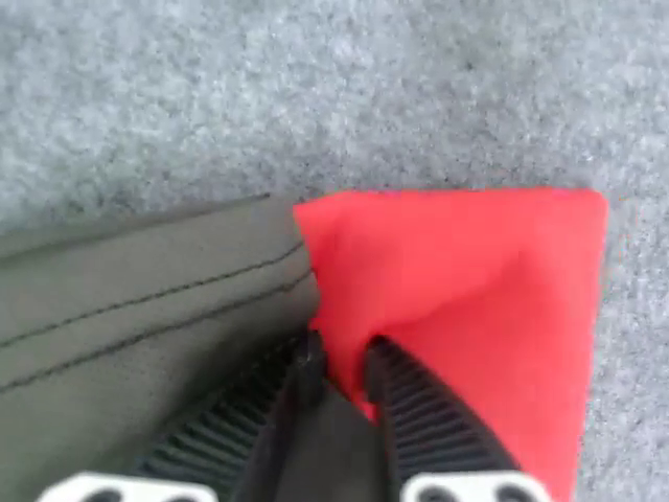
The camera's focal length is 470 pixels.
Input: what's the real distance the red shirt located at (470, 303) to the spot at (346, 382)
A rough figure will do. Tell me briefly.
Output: My estimate is 4cm.
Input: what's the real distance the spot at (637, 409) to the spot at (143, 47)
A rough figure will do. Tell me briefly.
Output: My estimate is 19cm.
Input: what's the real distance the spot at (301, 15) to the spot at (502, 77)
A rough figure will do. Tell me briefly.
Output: My estimate is 6cm.
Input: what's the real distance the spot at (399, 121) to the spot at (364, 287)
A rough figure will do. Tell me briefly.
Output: My estimate is 5cm.
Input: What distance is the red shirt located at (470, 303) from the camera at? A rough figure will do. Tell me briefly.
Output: The depth is 14cm.
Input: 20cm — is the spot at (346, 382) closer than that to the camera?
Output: Yes.
